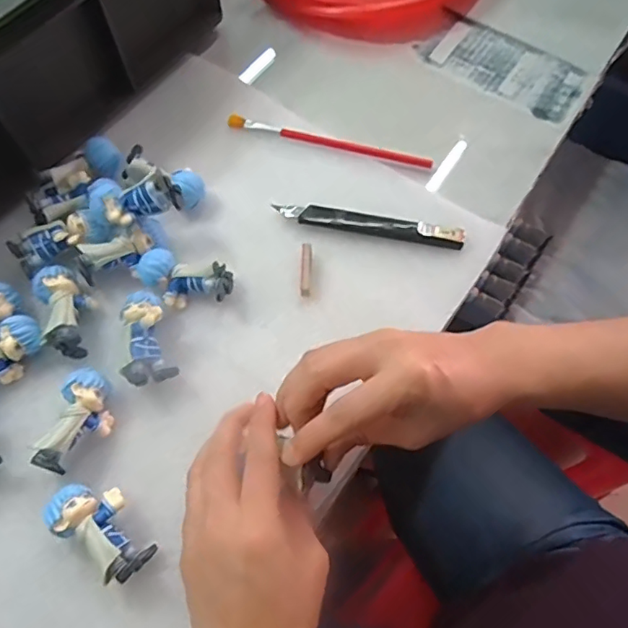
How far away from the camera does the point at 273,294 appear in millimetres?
377

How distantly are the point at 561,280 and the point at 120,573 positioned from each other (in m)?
0.589

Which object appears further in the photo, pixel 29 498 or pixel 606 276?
pixel 606 276

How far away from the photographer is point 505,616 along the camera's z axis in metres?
0.410

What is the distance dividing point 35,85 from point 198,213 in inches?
7.47

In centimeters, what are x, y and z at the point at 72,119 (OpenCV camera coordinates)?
(-21.8, -17.5, 47.9)

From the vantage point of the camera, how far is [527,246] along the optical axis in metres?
0.659

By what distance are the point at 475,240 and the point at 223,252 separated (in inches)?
7.34

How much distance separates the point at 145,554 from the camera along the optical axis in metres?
0.295

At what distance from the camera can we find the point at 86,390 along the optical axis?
12.50 inches

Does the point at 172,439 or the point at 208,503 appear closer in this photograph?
the point at 208,503

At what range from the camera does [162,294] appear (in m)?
0.365

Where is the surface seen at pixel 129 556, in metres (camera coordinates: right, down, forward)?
(-0.102, 0.133, 0.292)

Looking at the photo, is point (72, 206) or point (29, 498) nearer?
point (29, 498)

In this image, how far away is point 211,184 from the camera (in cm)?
41.0

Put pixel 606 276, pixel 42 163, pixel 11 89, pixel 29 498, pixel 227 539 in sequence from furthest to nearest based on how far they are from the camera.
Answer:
1. pixel 606 276
2. pixel 42 163
3. pixel 11 89
4. pixel 29 498
5. pixel 227 539

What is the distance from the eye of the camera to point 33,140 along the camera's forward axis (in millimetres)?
471

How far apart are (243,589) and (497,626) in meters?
0.272

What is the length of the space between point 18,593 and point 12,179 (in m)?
0.270

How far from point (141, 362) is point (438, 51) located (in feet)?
1.272

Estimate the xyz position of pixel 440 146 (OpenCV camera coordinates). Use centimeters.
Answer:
(11.0, -14.5, 45.9)

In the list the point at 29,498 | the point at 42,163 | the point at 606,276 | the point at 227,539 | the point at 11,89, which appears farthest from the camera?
the point at 606,276

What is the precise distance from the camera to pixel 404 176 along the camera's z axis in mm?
423
